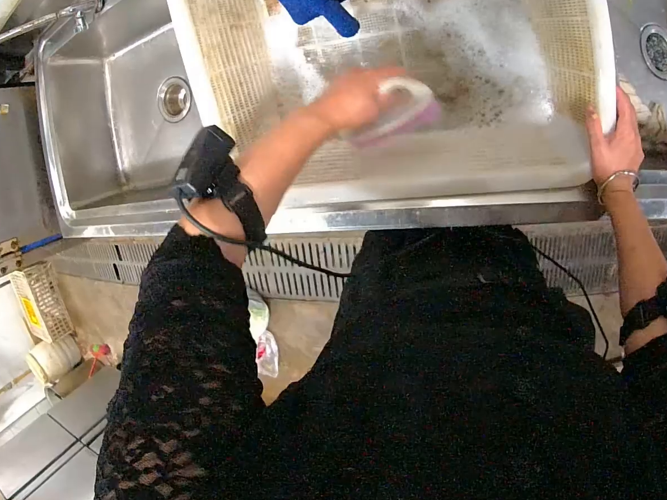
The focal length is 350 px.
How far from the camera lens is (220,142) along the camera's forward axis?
0.931 feet

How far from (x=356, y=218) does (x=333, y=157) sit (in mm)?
113

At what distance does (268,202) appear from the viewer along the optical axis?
32.4 centimetres

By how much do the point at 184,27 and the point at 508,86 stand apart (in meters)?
0.483

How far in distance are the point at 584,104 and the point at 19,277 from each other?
12.738 ft

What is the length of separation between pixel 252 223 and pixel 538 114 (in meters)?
0.455

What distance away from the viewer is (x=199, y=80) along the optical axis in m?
0.414

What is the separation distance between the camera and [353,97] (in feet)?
1.185

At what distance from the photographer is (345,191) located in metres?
0.460

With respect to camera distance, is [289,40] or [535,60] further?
[289,40]

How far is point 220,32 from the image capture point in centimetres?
42.7

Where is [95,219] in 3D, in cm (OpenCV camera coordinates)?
(-59.7, -6.4, 71.8)

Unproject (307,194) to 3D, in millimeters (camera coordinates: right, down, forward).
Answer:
(-35, -77, 473)

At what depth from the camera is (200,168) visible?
0.895 ft

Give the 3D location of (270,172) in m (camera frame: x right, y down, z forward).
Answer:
(-0.059, -0.072, 0.315)

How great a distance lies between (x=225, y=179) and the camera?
0.287 meters

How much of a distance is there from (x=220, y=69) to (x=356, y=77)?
22.0 cm

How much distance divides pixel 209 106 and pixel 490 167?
39.7 centimetres

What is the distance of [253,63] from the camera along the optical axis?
497 millimetres
